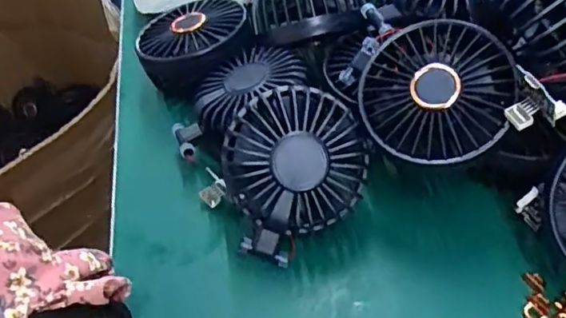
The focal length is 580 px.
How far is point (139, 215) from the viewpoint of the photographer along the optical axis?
0.39 meters

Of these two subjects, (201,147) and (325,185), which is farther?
(201,147)

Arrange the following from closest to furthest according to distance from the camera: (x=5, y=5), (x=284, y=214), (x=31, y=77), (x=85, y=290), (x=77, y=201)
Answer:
(x=85, y=290) → (x=284, y=214) → (x=77, y=201) → (x=5, y=5) → (x=31, y=77)

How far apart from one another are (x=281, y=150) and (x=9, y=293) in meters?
0.15

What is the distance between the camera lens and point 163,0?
1.781ft

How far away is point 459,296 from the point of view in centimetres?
32.8

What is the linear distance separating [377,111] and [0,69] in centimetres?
119.9

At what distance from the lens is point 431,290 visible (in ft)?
1.10

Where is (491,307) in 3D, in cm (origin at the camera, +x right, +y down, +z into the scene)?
(11.4, 8.1, 31.8)

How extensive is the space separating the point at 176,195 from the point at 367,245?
5.19 inches

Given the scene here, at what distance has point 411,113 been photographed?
1.062ft

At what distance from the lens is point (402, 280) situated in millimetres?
345

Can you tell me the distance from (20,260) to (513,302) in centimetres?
25.9

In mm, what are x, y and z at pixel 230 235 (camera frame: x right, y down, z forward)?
(-33, 49, 369)

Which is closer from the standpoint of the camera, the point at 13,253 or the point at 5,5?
the point at 13,253

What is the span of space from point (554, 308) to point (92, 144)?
1.454 ft

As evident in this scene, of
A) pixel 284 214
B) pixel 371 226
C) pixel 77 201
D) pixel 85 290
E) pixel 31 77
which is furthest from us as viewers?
pixel 31 77

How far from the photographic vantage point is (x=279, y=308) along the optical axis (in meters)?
0.33

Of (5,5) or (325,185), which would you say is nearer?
(325,185)

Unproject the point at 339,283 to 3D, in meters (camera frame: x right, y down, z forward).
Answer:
(0.033, 0.074, 0.344)

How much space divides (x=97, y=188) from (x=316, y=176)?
0.35 meters

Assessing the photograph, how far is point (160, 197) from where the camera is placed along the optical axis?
1.291 feet

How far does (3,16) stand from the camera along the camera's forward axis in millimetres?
1198
